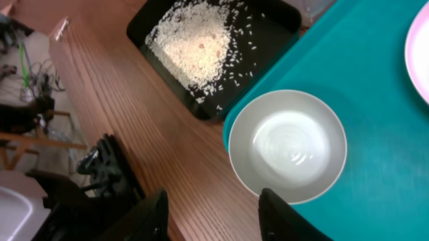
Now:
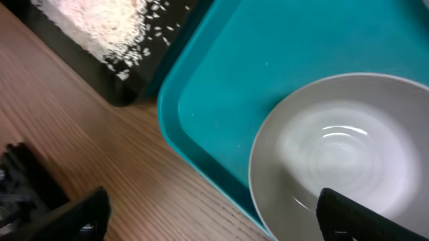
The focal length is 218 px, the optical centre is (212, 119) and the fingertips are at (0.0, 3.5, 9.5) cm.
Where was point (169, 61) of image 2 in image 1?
[239, 96]
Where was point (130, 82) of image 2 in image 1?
[204, 105]
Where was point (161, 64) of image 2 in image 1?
[234, 98]
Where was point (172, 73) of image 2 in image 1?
[238, 105]
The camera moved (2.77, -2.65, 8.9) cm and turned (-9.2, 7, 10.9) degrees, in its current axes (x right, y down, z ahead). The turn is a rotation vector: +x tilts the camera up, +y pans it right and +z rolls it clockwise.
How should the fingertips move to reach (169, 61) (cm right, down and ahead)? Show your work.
In image 1: (239, 96)
Lens distortion: small
With the camera's turn undone = (239, 96) rotated by (9.2, -7, -10.9) degrees = (204, 58)
Disparity in x = 204 - 169 = 35 px
Pixels from centre = 204 - 212 = -8 px
Depth = (focal length * move right - pixels from centre * move ahead) / disparity = (218 * 2.77 - (-8) * 8.9) / 35 = (603.86 - (-71.2)) / 35 = 675.06 / 35 = 19.3 cm
Right of the camera = (x - centre x) * depth / focal length = (169 - 212) * 19.3 / 218 = -3.8 cm
Down from the camera = (y - centre y) * depth / focal length = (61 - 119) * 19.3 / 218 = -5.1 cm
Offset = (right, down, depth) - fingertips = (-3.8, -5.1, 19.3) - (0.0, 3.5, 9.5) = (-3.8, -8.6, 9.8) cm
Would closing now pinch that exact spot? no
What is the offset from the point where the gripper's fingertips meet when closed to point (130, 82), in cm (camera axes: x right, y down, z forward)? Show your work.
In image 1: (204, 105)
Lens distortion: small
With the camera's turn undone = (204, 105) rotated by (9.2, -7, -10.9) degrees = (171, 73)
Disparity in x = 171 - 130 = 41 px
Pixels from centre = 171 - 212 = -41 px
Depth = (focal length * move right - pixels from centre * move ahead) / disparity = (218 * 2.77 - (-41) * 8.9) / 41 = (603.86 - (-364.9)) / 41 = 968.76 / 41 = 23.6 cm
Right of the camera = (x - centre x) * depth / focal length = (130 - 212) * 23.6 / 218 = -8.9 cm
Down from the camera = (y - centre y) * depth / focal length = (82 - 119) * 23.6 / 218 = -4.0 cm
Offset = (right, down, depth) - fingertips = (-8.9, -4.0, 23.6) - (0.0, 3.5, 9.5) = (-8.9, -7.5, 14.1) cm
Would closing now pinch that exact spot? no
